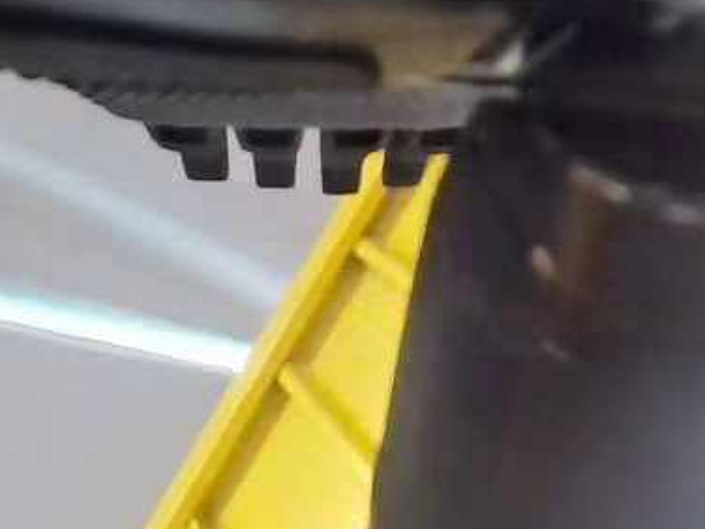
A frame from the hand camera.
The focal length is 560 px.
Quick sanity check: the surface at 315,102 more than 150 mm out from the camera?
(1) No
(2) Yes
1
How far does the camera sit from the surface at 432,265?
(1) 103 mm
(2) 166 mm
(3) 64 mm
3
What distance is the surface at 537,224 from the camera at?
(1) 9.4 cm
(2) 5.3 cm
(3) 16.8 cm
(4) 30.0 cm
2
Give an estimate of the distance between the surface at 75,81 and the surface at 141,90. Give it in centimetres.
0.7 cm
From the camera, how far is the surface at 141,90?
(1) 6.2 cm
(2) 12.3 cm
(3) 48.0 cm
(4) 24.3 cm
1
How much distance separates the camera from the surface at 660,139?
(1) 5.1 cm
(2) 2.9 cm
1
